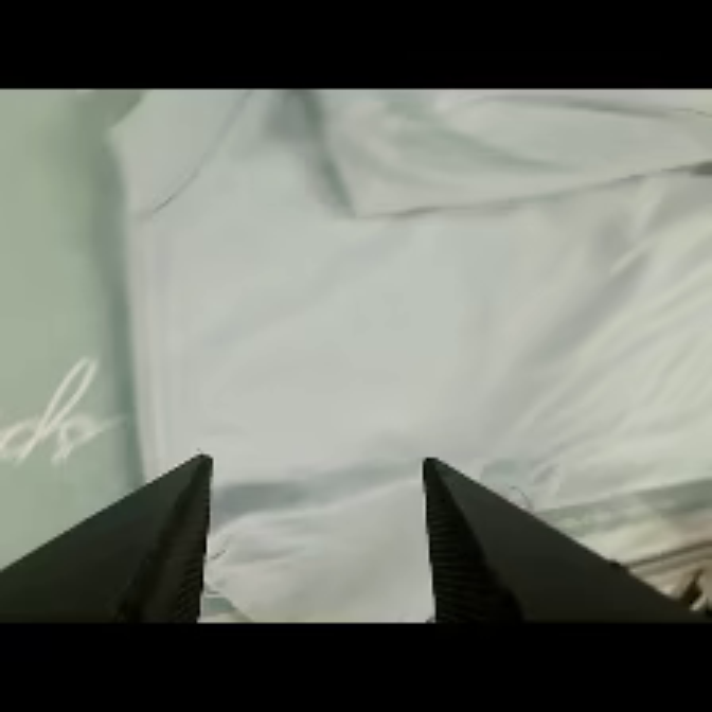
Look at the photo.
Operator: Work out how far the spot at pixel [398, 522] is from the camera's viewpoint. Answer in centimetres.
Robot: approximately 38.7 centimetres
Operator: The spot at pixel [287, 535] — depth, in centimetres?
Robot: approximately 34.8 centimetres
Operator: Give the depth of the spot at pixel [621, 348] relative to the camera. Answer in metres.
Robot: approximately 0.381 metres
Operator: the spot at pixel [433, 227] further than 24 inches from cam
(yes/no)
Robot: no
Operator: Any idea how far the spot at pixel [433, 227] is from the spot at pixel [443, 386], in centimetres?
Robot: approximately 8.7 centimetres
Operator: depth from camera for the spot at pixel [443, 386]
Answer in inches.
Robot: approximately 13.0 inches
